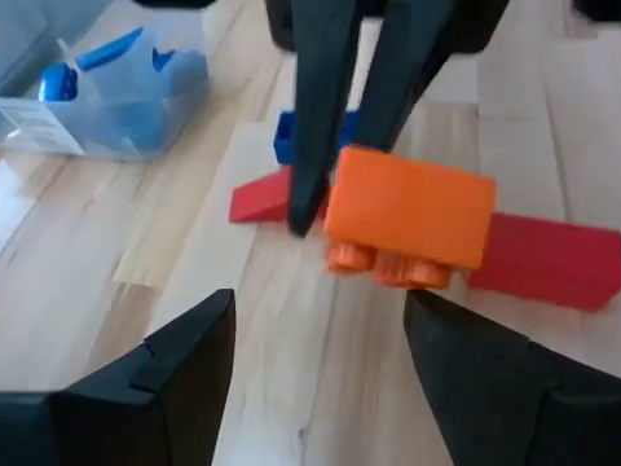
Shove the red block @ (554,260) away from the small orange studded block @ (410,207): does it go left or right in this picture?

Right

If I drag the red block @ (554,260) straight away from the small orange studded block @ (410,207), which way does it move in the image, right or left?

Right

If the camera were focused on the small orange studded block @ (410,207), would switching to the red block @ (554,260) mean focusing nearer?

No

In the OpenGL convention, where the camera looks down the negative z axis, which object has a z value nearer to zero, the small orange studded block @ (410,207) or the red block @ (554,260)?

The small orange studded block

